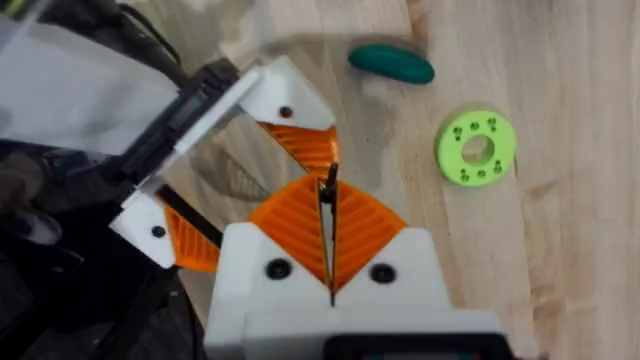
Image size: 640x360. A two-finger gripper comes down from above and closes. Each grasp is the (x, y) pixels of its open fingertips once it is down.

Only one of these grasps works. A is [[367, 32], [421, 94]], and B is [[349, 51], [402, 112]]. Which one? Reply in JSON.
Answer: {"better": "A", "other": "slips"}

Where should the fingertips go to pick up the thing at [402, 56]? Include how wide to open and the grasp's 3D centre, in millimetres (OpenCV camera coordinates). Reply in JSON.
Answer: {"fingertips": [[383, 86], [398, 37]], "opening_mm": 52, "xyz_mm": [70, -119, 391]}

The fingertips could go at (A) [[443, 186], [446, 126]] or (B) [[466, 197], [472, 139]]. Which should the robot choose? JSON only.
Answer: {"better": "B", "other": "finger_hits_object"}

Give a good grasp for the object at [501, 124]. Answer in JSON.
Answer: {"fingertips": [[442, 184], [469, 148]]}

